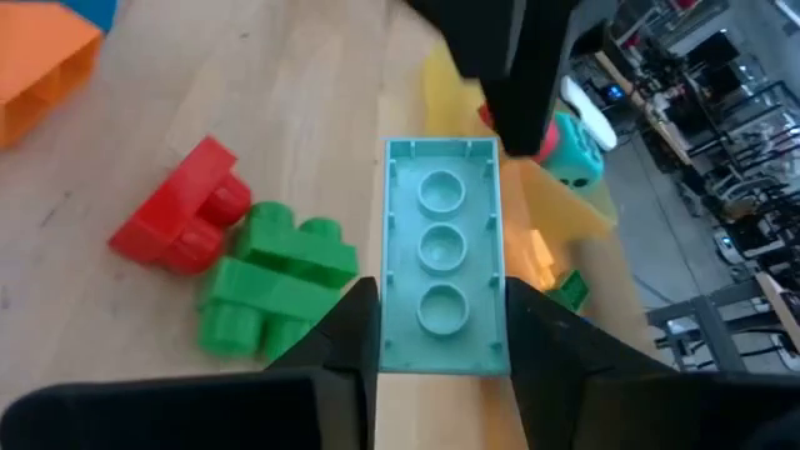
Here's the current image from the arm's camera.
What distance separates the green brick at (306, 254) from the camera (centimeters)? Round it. roughly 21 centimeters
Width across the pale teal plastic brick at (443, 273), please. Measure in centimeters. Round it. roughly 3 centimeters
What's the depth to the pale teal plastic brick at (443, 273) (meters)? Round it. roughly 0.10 meters
